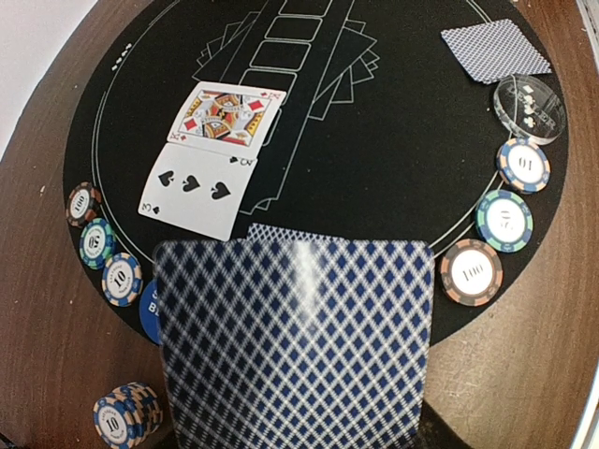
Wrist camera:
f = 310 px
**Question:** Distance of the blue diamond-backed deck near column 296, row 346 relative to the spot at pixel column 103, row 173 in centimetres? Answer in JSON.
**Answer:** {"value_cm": 26.6}

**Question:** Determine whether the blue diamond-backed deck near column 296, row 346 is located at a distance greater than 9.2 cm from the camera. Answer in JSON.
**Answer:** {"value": false}

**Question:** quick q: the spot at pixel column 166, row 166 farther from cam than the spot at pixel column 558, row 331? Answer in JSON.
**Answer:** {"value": true}

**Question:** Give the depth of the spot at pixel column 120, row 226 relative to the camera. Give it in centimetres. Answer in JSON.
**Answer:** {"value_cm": 22.2}

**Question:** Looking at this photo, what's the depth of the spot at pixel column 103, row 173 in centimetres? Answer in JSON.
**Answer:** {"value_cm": 23.9}

